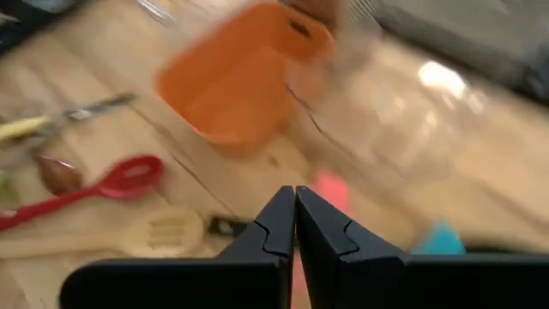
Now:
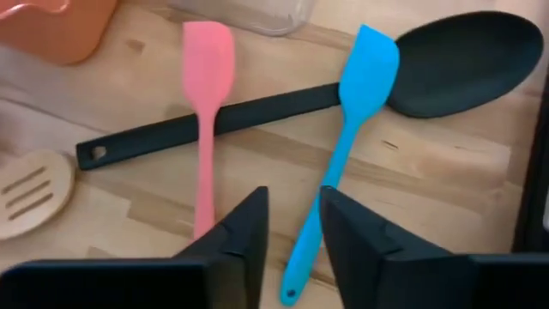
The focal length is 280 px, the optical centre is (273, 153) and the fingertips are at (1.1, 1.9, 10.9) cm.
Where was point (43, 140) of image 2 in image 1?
[190, 200]
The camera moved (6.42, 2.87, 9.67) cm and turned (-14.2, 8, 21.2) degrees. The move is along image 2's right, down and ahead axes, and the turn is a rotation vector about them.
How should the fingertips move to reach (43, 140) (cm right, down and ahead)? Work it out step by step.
Same point in image 1: (190, 200)
Lens distortion: small
With the camera's turn undone = (190, 200) rotated by (14.2, -8, -21.2) degrees = (160, 167)
Shift in x = 160 − 43 = 117 px
Pixels from centre = 160 − 273 = -113 px
Depth = (focal length × move right − pixels from centre × move ahead) ÷ shift = (280 × 6.42 − (-113) × 9.67) ÷ 117 = (1797.6 − (-1092.71)) ÷ 117 = 2890.31 ÷ 117 = 24.7 cm
Right of the camera ≈ -20.6 cm
Down from the camera ≈ -1.2 cm
Offset = (right, down, depth) − fingertips = (-20.6, -1.2, 24.7) − (1.1, 1.9, 10.9) = (-21.7, -3.1, 13.8) cm
If I closed now, would that point be between the fingertips? no
